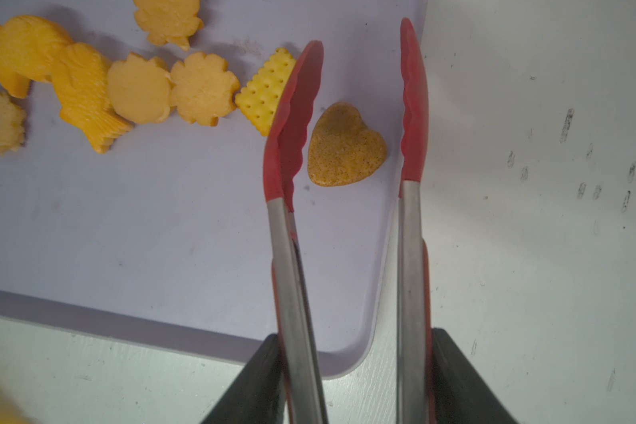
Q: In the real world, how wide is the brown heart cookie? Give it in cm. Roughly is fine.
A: 5 centimetres.
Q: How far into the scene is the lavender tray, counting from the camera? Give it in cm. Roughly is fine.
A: 19 centimetres.
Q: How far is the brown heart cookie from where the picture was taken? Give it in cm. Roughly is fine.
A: 17 centimetres.
